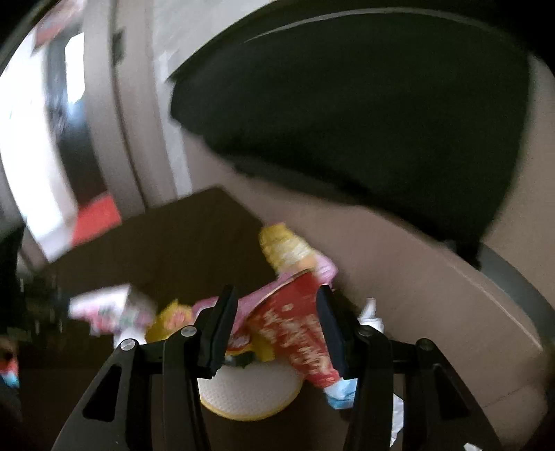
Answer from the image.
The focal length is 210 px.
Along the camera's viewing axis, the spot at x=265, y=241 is 11 in out.
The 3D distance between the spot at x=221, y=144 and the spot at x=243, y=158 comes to 2 in.
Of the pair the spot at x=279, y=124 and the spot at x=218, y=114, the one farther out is the spot at x=218, y=114.
